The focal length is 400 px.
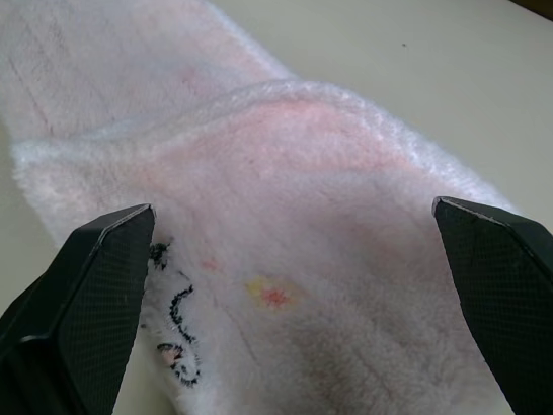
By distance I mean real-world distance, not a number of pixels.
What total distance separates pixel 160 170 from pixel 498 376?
0.095m

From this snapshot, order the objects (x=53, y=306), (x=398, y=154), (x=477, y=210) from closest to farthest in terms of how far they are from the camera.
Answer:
(x=53, y=306) < (x=477, y=210) < (x=398, y=154)

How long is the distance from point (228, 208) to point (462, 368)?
0.071 meters

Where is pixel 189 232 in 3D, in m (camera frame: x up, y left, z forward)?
(-0.007, 0.024, 0.110)

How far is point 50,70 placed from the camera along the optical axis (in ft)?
0.463

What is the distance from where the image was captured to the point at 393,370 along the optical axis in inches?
3.77

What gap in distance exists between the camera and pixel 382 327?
0.102 m

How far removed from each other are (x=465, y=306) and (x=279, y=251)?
0.154 ft

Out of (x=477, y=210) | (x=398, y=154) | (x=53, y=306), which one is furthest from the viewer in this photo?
(x=398, y=154)

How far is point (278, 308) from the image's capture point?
0.103 meters

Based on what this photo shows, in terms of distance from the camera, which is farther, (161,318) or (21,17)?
(21,17)

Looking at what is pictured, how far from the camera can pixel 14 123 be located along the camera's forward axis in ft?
0.415

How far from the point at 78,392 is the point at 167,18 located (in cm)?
16.4

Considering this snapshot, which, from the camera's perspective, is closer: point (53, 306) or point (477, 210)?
point (53, 306)

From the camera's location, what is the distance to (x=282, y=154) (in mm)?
125

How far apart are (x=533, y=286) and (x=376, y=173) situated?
6.1 centimetres

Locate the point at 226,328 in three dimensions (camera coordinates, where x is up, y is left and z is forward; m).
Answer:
(-0.030, 0.012, 0.099)

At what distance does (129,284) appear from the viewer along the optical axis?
0.083 metres

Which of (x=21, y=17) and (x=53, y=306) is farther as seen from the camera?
(x=21, y=17)

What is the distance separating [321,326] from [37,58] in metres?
0.140

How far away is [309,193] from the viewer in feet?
0.397

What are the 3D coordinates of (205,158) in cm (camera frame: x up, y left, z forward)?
(1.5, 2.2, 12.1)

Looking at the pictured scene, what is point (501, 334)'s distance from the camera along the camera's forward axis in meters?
0.078
